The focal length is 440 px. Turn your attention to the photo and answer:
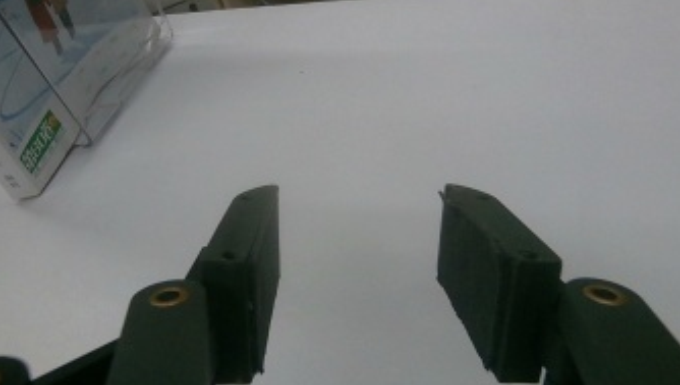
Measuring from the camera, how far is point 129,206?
254 millimetres

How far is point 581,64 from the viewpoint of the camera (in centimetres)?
28.0

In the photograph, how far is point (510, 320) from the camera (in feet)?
0.241

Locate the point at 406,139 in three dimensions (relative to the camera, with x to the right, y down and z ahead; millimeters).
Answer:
(38, -30, 256)

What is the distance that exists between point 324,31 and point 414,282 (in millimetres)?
238

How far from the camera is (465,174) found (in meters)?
0.233

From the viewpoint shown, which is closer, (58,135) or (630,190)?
(630,190)

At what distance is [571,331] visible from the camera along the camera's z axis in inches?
2.53

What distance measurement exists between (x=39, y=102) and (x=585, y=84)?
334 mm

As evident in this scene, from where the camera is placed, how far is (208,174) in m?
0.262

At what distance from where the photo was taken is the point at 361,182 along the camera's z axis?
0.786 ft

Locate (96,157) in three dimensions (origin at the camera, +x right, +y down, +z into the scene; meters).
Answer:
(-0.164, -0.023, 0.291)

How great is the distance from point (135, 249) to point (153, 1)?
245 millimetres

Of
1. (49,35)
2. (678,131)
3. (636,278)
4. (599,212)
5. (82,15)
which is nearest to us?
(636,278)

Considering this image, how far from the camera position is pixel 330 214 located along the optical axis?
227 mm

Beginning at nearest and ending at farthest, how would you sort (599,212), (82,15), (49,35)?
(599,212) < (49,35) < (82,15)

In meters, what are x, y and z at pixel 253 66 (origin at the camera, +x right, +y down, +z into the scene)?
(-0.067, -0.097, 0.338)

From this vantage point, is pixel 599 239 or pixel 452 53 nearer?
pixel 599 239

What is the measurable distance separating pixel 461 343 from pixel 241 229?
4.81 inches

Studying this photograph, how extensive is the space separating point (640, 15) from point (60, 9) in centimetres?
38.4

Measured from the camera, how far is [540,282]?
72mm

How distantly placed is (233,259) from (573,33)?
31.0cm
